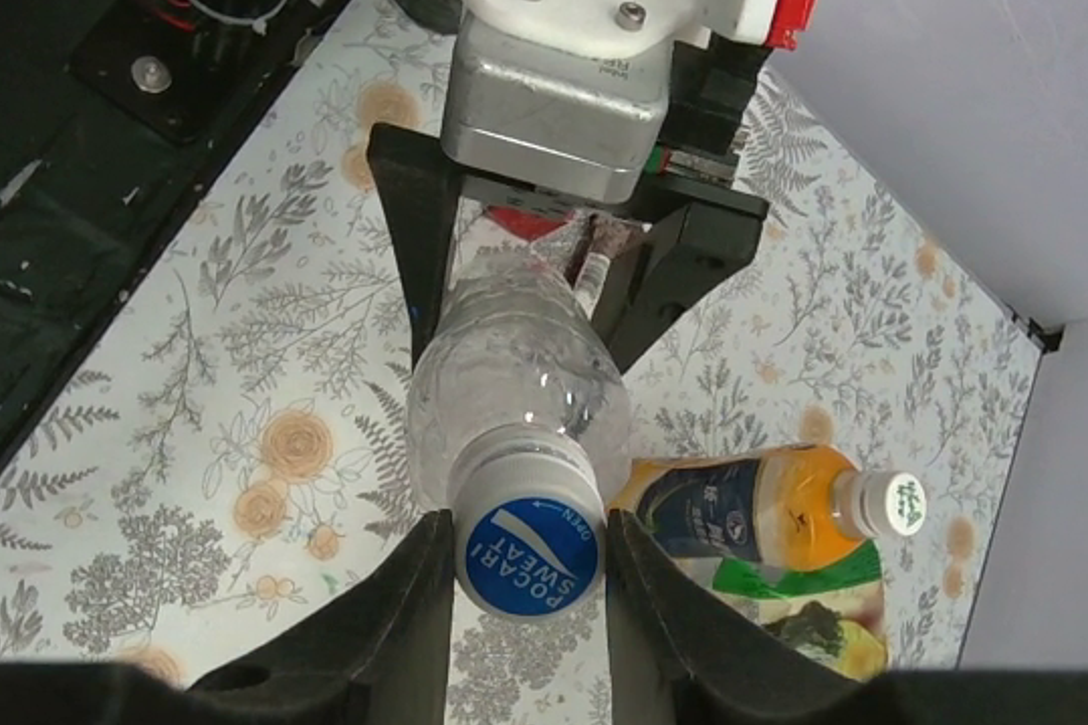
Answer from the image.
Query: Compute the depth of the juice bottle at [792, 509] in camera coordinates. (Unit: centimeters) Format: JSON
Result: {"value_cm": 38.2}
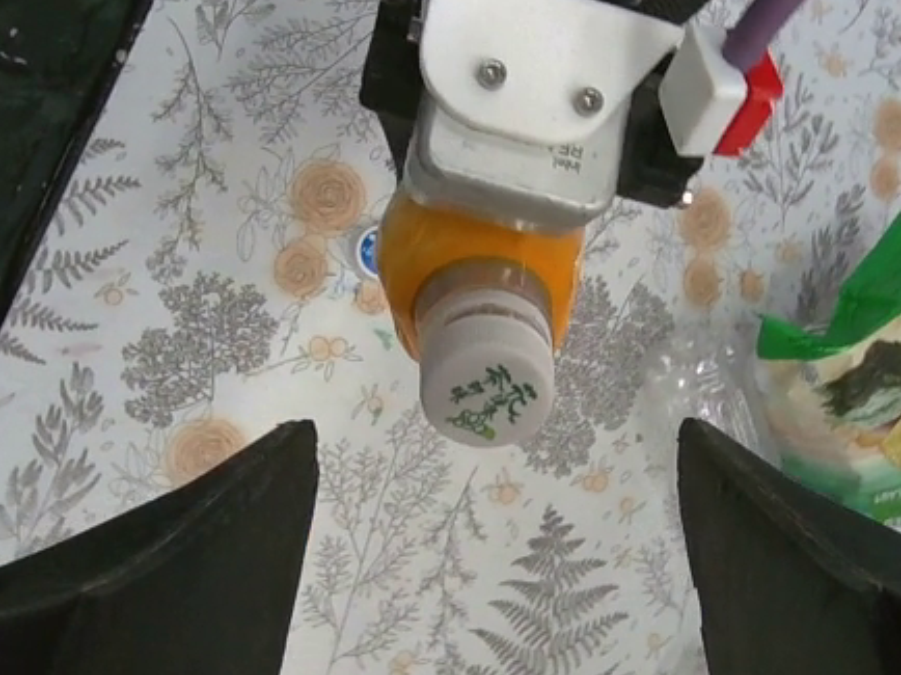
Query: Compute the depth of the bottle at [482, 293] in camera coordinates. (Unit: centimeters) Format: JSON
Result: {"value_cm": 18.1}
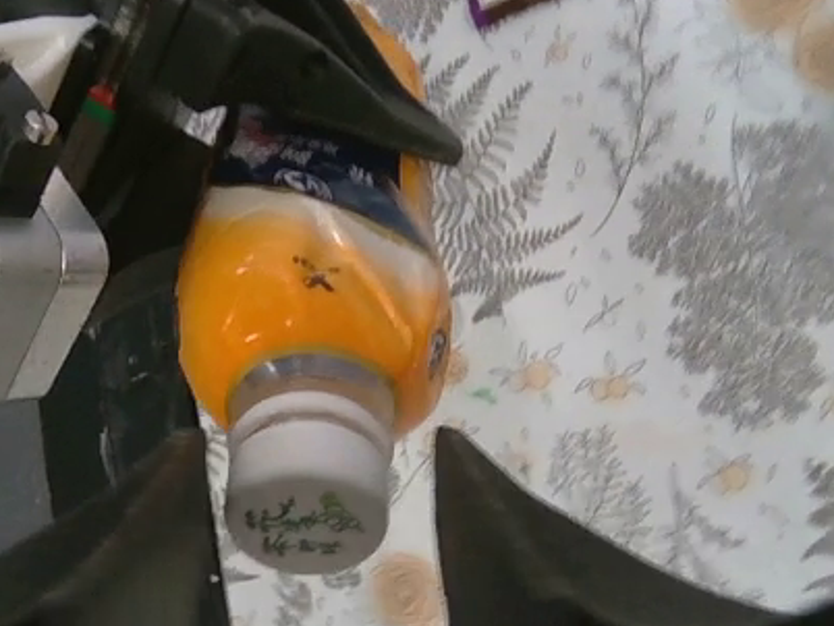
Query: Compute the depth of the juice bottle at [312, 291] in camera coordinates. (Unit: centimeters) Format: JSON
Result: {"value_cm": 16.3}
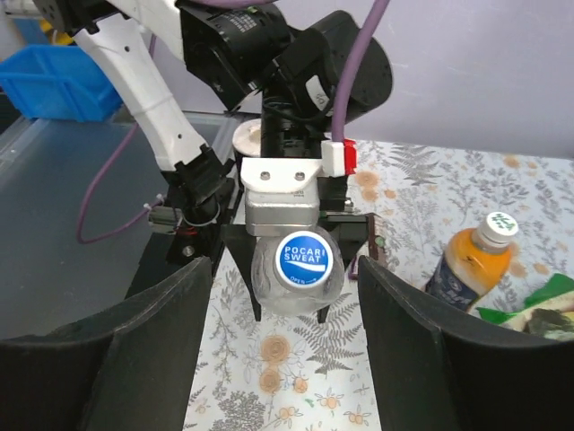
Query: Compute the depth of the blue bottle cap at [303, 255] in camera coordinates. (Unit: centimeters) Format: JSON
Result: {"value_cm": 17.3}
